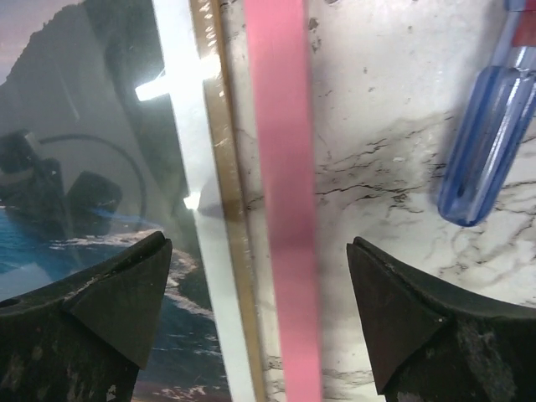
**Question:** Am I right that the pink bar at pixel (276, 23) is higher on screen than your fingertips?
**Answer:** Yes

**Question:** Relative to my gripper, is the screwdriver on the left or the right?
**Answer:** Right

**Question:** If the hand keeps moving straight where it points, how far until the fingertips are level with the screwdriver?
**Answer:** 1.3 centimeters

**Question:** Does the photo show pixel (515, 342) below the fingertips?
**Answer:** Yes

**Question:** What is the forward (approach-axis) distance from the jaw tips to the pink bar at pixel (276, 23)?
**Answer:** 4.9 centimeters

